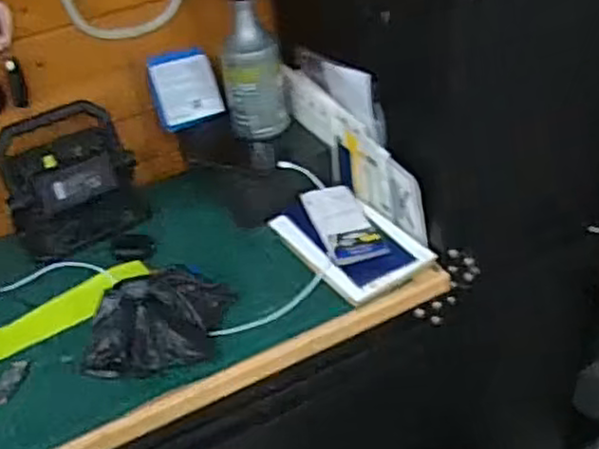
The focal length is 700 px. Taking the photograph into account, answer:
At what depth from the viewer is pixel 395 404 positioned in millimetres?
1254

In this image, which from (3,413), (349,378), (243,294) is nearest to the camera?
(3,413)

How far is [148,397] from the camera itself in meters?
0.889

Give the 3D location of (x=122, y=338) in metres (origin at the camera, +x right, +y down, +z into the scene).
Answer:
(-0.223, 0.144, 0.881)

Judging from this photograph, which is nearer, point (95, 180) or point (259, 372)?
point (259, 372)

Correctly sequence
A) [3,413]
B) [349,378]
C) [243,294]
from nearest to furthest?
[3,413], [243,294], [349,378]

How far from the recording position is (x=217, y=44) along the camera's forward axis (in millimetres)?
1147

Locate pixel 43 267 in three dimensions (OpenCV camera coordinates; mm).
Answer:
(-377, 63, 1026)

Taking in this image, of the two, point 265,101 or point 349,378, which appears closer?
point 265,101

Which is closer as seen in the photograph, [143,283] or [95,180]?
[143,283]

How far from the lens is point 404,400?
125.5 centimetres

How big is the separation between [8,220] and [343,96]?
543 millimetres

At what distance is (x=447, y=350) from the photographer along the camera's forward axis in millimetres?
1247

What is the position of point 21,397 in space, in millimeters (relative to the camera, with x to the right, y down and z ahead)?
(-349, 217, 875)

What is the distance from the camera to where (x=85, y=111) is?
105.7 centimetres

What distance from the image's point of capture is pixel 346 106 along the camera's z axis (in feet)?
3.392

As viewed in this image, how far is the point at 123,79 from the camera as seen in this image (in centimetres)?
113.0

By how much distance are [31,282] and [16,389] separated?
186 millimetres

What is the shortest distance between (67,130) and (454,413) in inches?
32.27

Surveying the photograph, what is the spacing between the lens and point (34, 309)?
972 millimetres

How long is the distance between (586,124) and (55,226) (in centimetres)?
84.8

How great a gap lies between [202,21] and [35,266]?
0.465 meters

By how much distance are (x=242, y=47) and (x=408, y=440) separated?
747 mm
